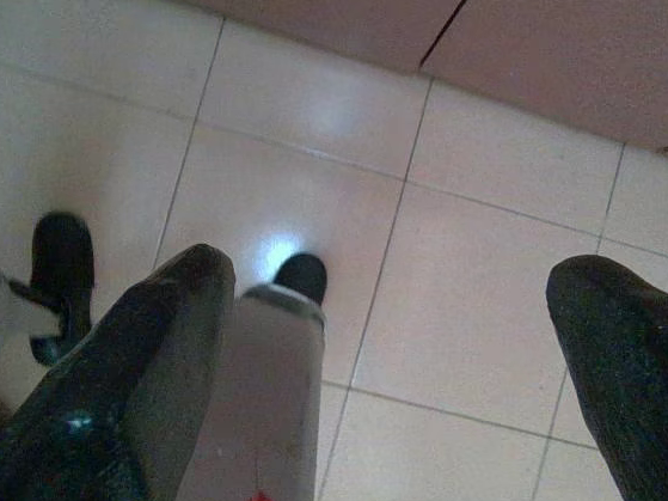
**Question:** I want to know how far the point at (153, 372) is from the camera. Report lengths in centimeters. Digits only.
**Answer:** 6.4

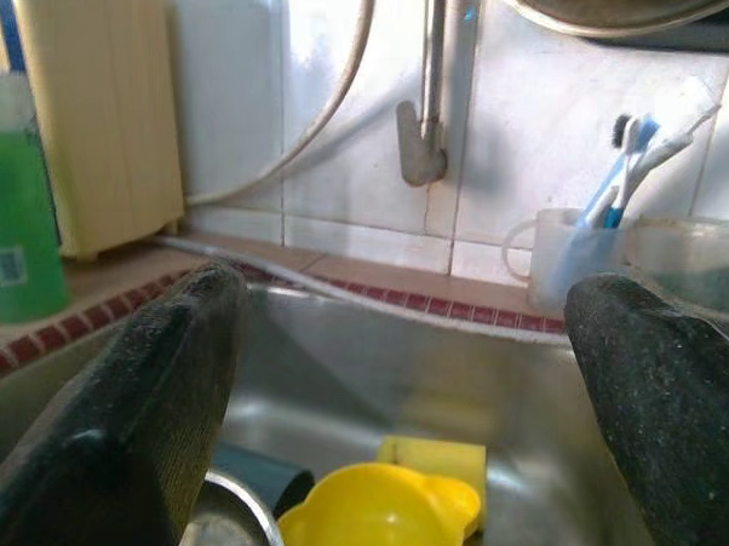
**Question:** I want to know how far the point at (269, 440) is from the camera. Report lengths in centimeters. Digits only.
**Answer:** 46.5

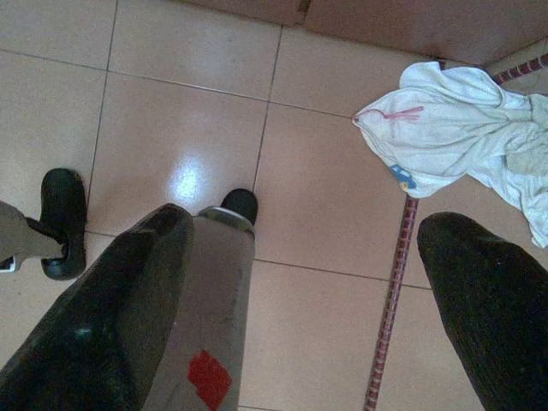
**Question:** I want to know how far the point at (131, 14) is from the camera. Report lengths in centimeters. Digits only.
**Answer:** 59.2

